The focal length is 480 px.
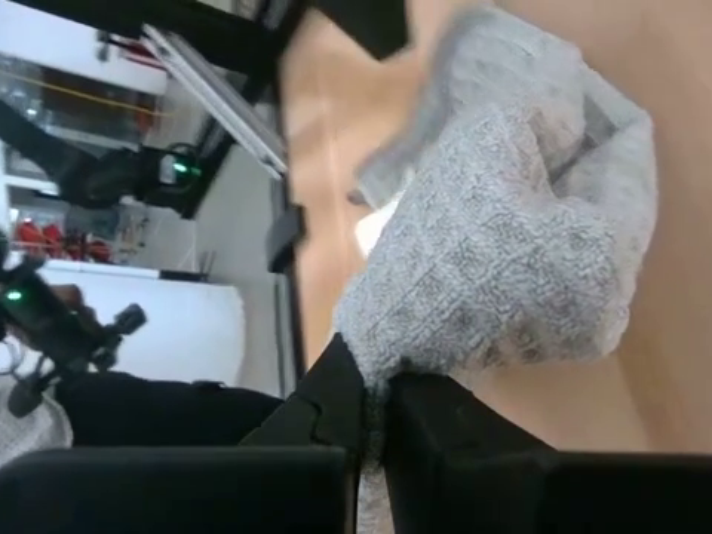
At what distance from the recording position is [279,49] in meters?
0.400

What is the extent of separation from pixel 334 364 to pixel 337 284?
0.656 feet

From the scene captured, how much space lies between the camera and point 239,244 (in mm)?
2634

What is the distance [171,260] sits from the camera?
348.3cm

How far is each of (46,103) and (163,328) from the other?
2.936m

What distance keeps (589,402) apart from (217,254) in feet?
9.876

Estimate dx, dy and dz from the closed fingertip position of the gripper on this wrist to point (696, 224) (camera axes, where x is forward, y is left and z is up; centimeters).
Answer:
(2.2, -8.5, 3.0)

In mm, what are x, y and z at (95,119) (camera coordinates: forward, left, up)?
(4196, 2352, 1334)

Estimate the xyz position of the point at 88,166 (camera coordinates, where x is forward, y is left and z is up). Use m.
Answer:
(0.529, 0.305, 0.114)

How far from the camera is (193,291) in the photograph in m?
2.582

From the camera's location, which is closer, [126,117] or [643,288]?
[643,288]

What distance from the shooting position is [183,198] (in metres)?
0.581

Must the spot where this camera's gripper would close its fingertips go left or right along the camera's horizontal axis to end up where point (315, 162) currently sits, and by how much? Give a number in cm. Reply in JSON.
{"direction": "left", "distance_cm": 3.3}

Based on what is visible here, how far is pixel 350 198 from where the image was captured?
281 millimetres

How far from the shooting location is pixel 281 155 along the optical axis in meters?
0.375

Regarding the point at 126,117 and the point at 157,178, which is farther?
the point at 126,117

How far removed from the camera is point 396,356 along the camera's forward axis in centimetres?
8.8

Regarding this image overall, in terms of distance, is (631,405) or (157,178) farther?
(157,178)

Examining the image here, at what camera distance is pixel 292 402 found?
71mm

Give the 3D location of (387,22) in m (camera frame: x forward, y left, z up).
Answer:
(0.158, -0.010, 0.080)

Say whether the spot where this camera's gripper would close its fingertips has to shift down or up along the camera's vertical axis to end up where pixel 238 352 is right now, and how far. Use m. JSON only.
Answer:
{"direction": "down", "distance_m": 0.413}

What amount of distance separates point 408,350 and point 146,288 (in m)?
2.643

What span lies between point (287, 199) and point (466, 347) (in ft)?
0.952

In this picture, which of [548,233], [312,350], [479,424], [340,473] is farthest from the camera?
[312,350]

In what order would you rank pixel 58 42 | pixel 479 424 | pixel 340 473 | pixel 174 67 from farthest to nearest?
pixel 58 42 → pixel 174 67 → pixel 479 424 → pixel 340 473

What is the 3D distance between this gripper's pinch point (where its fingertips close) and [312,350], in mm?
198
